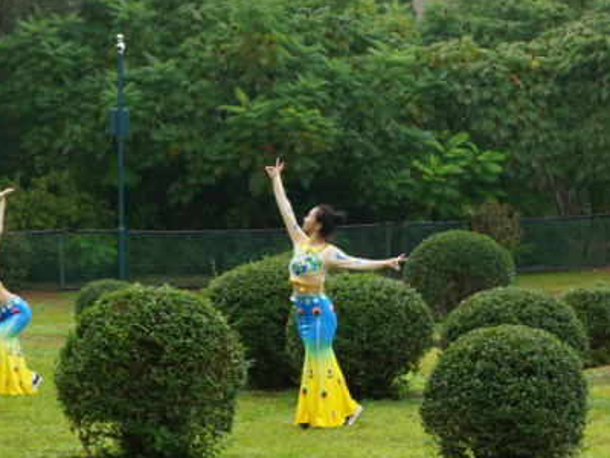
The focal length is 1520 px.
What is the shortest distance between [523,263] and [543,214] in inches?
161

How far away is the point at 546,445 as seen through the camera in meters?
10.1

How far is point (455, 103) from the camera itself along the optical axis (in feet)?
114

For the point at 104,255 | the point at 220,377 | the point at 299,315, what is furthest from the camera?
the point at 104,255

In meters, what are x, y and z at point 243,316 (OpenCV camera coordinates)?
(-0.61, 0.89, 15.74)

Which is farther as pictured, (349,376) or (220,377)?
(349,376)

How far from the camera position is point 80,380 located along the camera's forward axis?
35.5 ft

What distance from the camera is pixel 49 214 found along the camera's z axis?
32.7m

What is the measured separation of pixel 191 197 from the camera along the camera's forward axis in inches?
1354

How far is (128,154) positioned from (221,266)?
12.2 ft

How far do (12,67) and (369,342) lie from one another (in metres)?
21.6

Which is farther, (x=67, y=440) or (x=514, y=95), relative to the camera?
(x=514, y=95)

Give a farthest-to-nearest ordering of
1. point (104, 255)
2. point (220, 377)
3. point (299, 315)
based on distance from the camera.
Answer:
point (104, 255)
point (299, 315)
point (220, 377)

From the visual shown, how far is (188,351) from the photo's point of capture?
35.0ft

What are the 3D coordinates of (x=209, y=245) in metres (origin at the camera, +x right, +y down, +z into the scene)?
(-1.91, 0.32, 31.50)

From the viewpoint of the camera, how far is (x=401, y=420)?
13893 mm

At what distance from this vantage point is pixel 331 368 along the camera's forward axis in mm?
13472

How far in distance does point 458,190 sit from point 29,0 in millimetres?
11286

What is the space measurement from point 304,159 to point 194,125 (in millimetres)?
2584

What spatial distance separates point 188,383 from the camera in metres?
10.7

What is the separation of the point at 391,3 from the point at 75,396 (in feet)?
106

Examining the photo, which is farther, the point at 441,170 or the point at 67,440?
the point at 441,170

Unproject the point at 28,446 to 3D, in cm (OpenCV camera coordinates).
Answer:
(-215, 170, 1237)
